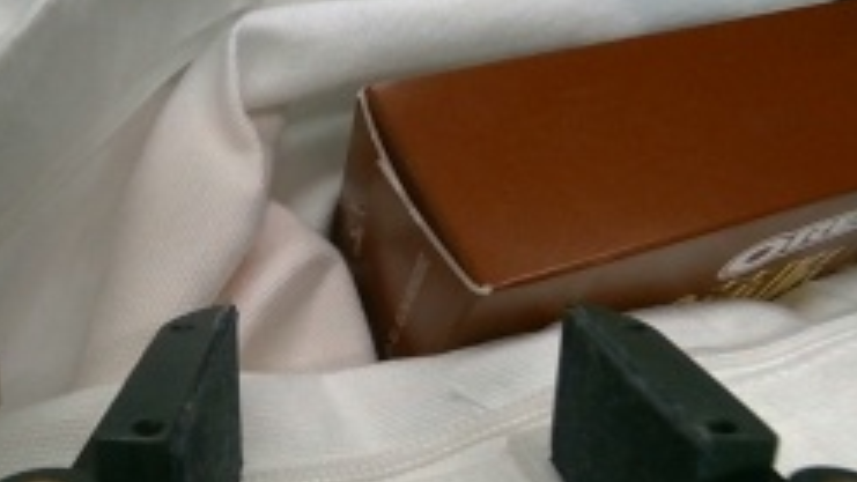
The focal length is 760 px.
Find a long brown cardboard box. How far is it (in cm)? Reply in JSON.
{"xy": [664, 150], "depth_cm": 14.1}
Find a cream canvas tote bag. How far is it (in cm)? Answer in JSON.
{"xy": [105, 220], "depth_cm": 12.9}
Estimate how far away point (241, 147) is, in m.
0.142
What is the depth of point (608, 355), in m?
0.085
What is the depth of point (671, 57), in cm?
15.4
